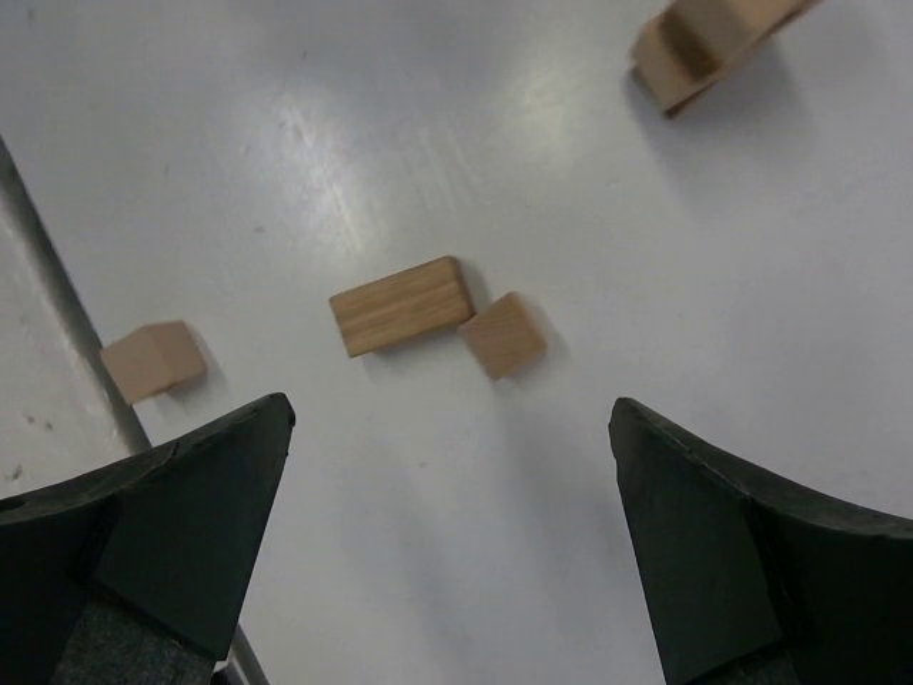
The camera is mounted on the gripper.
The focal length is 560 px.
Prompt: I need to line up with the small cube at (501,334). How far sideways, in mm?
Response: From here, 20 mm to the right.

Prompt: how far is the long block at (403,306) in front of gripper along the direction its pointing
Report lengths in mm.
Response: Approximately 97 mm.

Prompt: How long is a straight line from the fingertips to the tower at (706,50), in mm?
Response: 161 mm from the fingertips.

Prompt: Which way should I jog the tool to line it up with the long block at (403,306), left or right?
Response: Confirmed: left.

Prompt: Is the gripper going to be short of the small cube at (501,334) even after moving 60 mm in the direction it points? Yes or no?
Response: Yes

